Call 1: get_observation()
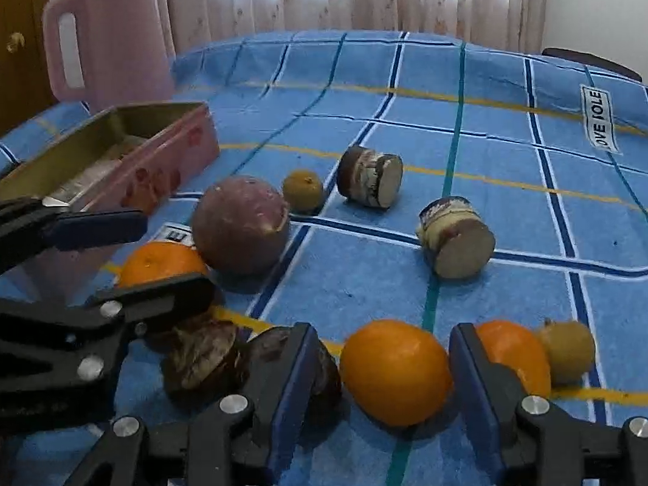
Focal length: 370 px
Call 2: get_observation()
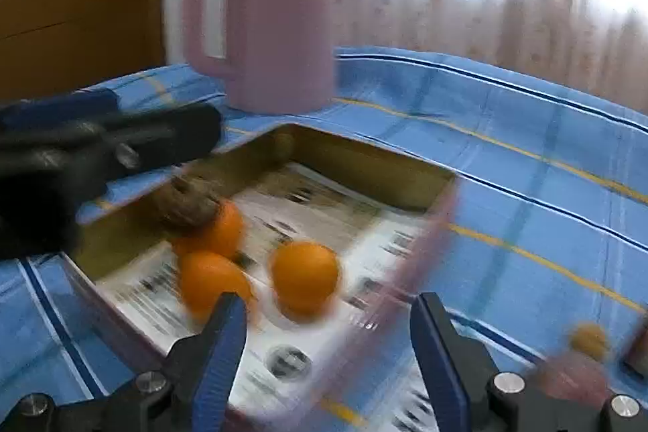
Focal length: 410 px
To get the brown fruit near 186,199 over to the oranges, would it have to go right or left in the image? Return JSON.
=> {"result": "right"}
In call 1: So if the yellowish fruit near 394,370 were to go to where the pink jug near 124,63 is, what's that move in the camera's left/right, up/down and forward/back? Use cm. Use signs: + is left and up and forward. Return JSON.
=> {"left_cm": 34.9, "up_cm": 27.5, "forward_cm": 26.9}
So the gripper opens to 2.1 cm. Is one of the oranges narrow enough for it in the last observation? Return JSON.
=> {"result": false}
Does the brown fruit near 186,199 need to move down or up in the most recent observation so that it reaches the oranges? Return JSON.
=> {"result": "down"}
